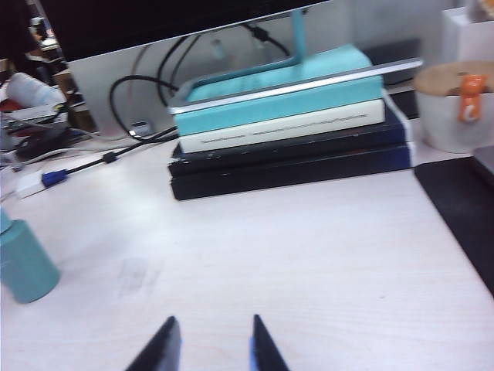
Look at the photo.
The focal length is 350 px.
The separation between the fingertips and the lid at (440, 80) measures 15.8 in.
